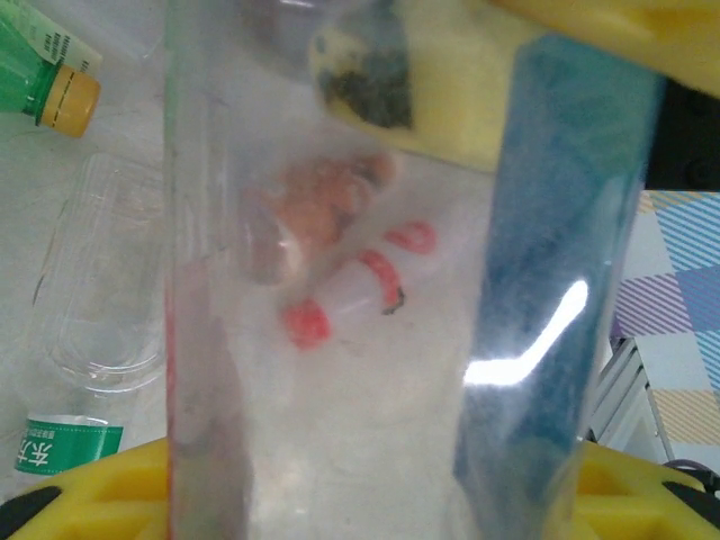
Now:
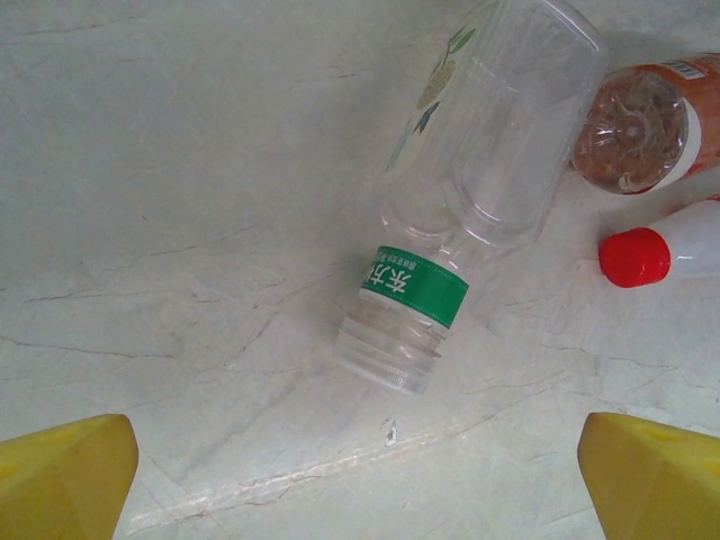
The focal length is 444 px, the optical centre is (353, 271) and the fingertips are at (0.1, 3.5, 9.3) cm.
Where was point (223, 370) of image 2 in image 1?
out of view
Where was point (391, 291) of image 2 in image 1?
[35, 466]
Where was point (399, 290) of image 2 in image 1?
[42, 463]
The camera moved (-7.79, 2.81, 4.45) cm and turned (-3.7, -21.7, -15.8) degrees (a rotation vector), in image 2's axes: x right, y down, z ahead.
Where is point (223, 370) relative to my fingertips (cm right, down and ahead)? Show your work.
In image 1: out of view, so can't triangulate
Depth ≈ 18.3 cm
Right of the camera = (x - centre x) * depth / focal length = (223 - 353) * 18.3 / 444 = -5.4 cm
Down from the camera = (y - centre y) * depth / focal length = (370 - 271) * 18.3 / 444 = 4.1 cm
Offset = (right, down, depth) - fingertips = (-5.4, 4.1, 18.3) - (0.1, 3.5, 9.3) = (-5.5, 0.6, 9.0) cm
Between the fingers? no
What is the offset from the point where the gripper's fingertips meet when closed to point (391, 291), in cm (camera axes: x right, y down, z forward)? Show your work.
In image 1: (35, 466)
Lens distortion: small
Corrected for the turn = (35, 466) rotated by (3.7, 21.7, 15.8) degrees = (217, 347)
Disparity in x = 217 - 391 = -174 px
Pixels from centre = 217 - 353 = -136 px
Depth = (focal length * move right - pixels from centre * move ahead) / disparity = (444 * (-7.79) - (-136) * 4.45) / (-174) = (-3458.76 - (-605.2)) / (-174) = -2853.56 / (-174) = 16.4 cm
Right of the camera = (x - centre x) * depth / focal length = (391 - 353) * 16.4 / 444 = 1.4 cm
Down from the camera = (y - centre y) * depth / focal length = (291 - 271) * 16.4 / 444 = 0.7 cm
Offset = (right, down, depth) - fingertips = (1.4, 0.7, 16.4) - (0.1, 3.5, 9.3) = (1.3, -2.8, 7.1) cm
Between the fingers? no
